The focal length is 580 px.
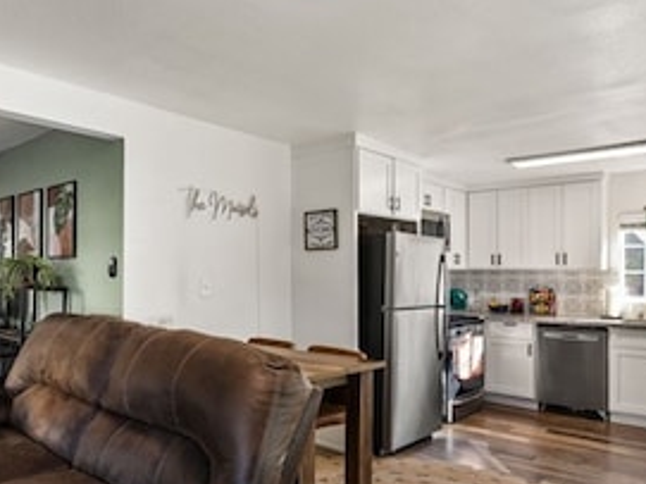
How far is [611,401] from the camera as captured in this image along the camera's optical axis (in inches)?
210

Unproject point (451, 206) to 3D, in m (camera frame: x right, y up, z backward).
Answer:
(1.29, 0.36, -6.25)

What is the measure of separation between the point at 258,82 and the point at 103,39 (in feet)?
2.94

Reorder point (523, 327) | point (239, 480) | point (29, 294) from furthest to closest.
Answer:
point (523, 327) > point (29, 294) > point (239, 480)

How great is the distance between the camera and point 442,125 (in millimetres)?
4127

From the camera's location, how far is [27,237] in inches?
175

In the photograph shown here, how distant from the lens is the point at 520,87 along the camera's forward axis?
3368 millimetres

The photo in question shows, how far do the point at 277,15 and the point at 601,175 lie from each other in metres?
4.50

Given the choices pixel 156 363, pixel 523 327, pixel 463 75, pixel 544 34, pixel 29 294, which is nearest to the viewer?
pixel 156 363

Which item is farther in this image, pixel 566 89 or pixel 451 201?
pixel 451 201

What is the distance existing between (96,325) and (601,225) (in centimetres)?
489

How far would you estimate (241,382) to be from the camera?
75.0 inches

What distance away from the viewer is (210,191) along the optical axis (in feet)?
13.3

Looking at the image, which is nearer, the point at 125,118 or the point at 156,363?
the point at 156,363

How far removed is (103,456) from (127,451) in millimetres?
151

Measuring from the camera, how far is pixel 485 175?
19.7ft

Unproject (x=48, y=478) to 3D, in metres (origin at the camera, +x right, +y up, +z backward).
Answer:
(-1.09, -0.93, -2.14)

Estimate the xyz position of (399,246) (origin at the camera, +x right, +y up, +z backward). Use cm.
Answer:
(52, -5, -433)

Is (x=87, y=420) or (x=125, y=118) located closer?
(x=87, y=420)

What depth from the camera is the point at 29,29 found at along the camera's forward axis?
2.42 meters

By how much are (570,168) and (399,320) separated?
8.52ft

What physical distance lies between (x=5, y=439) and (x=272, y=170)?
2770 mm

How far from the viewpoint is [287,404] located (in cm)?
187
